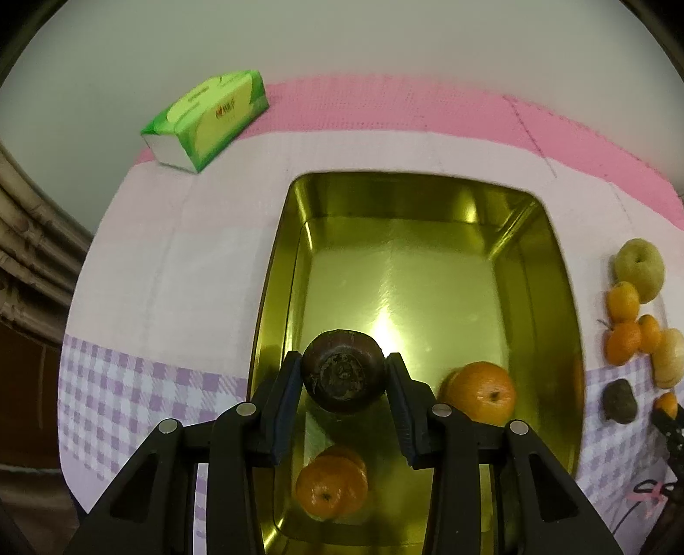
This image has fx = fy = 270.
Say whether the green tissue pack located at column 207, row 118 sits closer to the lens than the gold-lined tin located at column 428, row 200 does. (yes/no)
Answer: no
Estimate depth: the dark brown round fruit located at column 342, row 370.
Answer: Roughly 10.4 cm from the viewpoint.
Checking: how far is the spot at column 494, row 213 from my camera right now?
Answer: Estimated at 17.5 cm.
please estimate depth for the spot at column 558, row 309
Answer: Estimated at 12.7 cm.
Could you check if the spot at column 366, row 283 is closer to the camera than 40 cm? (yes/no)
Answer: yes
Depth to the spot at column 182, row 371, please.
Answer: The spot at column 182, row 371 sits about 15.8 cm away.
